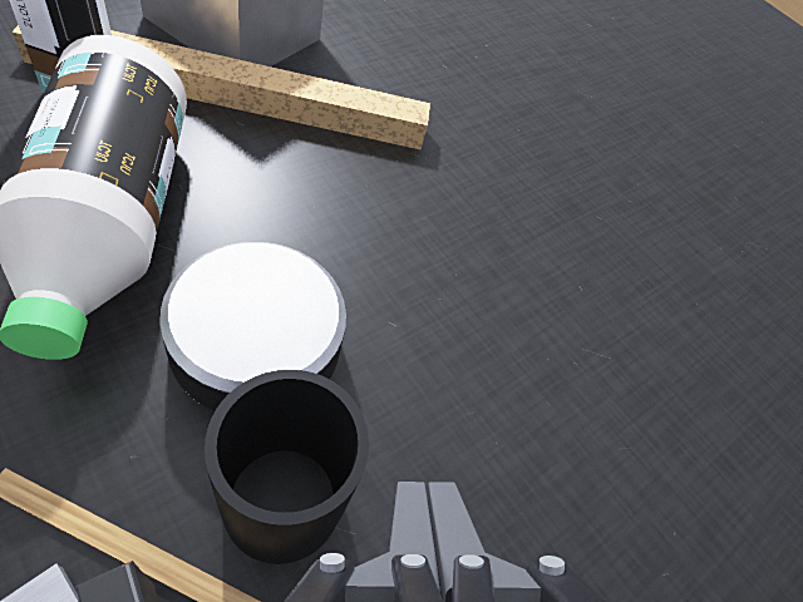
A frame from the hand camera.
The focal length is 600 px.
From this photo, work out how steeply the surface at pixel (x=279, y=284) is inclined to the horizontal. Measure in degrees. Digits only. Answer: 0
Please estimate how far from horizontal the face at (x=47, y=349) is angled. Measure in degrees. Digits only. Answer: 90
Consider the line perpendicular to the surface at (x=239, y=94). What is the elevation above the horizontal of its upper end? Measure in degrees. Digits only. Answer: 0
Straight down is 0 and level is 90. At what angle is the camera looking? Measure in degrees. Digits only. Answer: 36
